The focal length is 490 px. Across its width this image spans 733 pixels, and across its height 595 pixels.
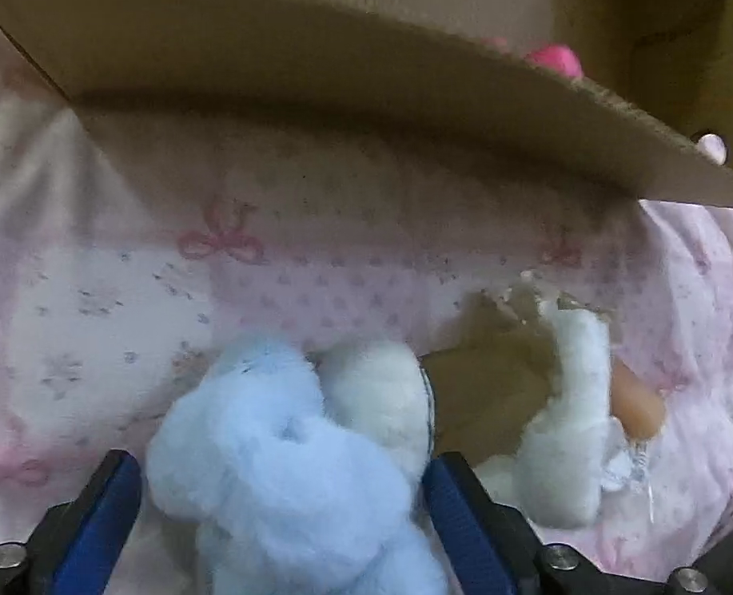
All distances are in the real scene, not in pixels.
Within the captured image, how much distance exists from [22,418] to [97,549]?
0.05 m

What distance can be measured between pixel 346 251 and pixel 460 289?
43 mm

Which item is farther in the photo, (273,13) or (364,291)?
(364,291)

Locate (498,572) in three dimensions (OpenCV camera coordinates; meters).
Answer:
(0.025, 0.048, 0.076)

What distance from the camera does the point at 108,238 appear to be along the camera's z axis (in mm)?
125

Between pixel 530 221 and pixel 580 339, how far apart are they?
8.0cm

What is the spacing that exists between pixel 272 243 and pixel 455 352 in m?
0.07

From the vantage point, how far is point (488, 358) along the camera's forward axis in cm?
15.4

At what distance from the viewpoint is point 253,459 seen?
0.07m

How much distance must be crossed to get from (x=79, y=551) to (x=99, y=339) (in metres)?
0.06

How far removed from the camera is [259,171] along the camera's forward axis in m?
0.15

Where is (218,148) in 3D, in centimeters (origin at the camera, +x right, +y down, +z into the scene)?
(-4.5, -4.7, 14.5)

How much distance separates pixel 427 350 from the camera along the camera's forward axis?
0.16 m

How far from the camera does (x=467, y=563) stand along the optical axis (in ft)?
0.29

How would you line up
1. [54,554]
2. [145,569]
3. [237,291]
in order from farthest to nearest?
[237,291] > [145,569] > [54,554]

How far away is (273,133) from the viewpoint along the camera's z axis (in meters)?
0.15

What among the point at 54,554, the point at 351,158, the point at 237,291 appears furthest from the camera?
the point at 351,158

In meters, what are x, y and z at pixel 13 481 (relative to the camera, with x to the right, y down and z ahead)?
(-0.092, 0.049, 0.099)

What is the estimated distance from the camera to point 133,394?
11.9 cm

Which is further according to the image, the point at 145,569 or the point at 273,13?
the point at 145,569

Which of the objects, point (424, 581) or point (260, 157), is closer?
point (424, 581)

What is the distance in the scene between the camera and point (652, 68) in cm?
22.4

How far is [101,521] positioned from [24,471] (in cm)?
4.4
